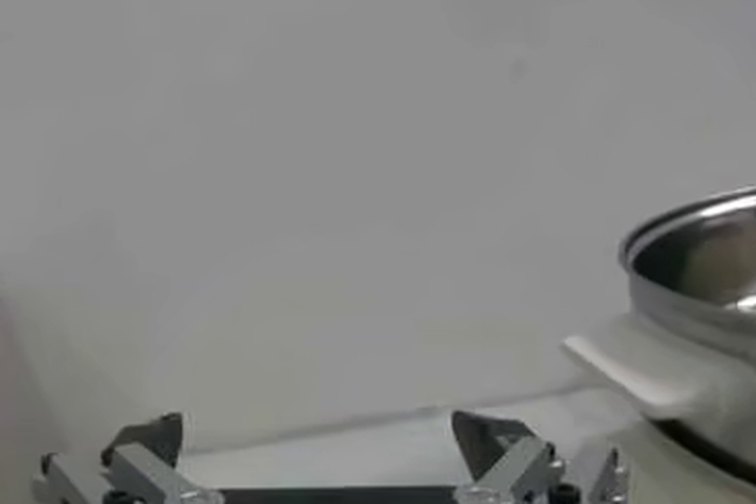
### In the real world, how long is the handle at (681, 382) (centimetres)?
8.4 cm.

